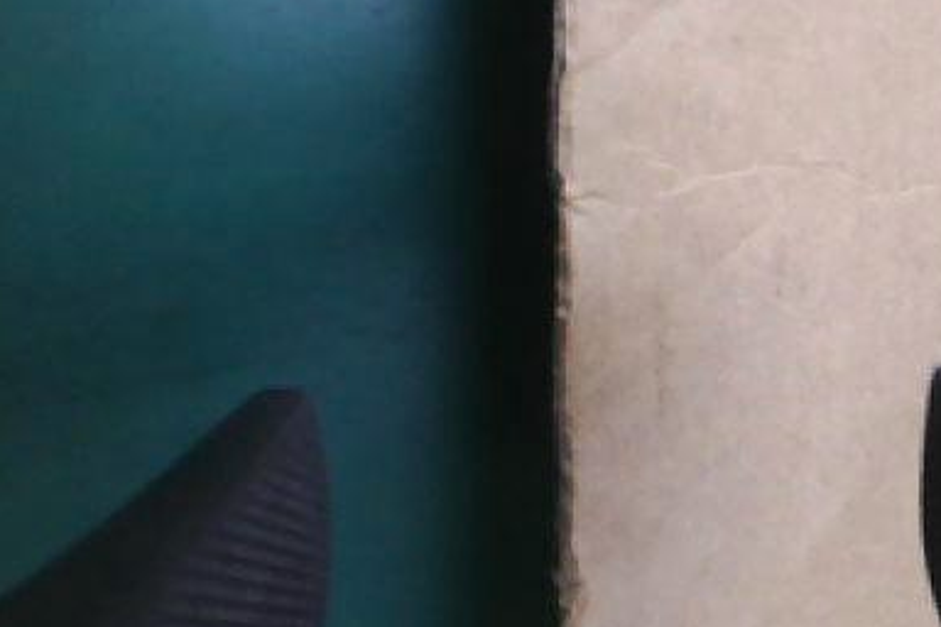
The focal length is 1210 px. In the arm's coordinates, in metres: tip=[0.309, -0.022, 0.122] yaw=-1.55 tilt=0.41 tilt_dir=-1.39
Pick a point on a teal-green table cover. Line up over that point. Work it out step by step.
Teal-green table cover: at (133, 62)
Spot straight below the gripper: (549, 374)
Offset right in the picture ≈ -0.038 m
Offset up in the picture ≈ 0.036 m
Picture right, in the arm's axes = (cos(yaw), sin(yaw)) = (cos(-1.55), sin(-1.55)) = (0.021, -1.000)
Picture up, in the arm's axes = (-sin(yaw), cos(yaw)) = (1.000, 0.021)
Move = offset right × picture right + offset up × picture up = -0.038 × (0.021, -1.000) + 0.036 × (1.000, 0.021) = (0.035, 0.039) m
New position = tip + move = (0.309, -0.022) + (0.035, 0.039) = (0.344, 0.017) m
Distance to move = √(0.035² + 0.039²) = 0.052 m
Lined up to begin with (within 0.02 m)? 0.052 ≥ 0.02, so no
